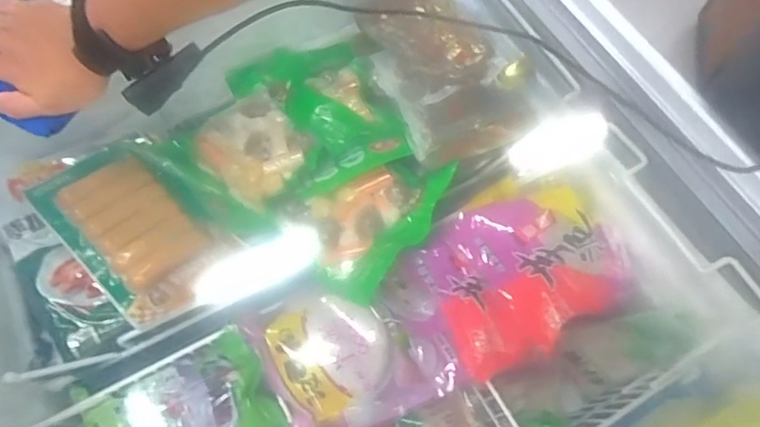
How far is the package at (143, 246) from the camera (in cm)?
60.3
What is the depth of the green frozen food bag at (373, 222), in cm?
58.7
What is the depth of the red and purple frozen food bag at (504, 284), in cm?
57.7
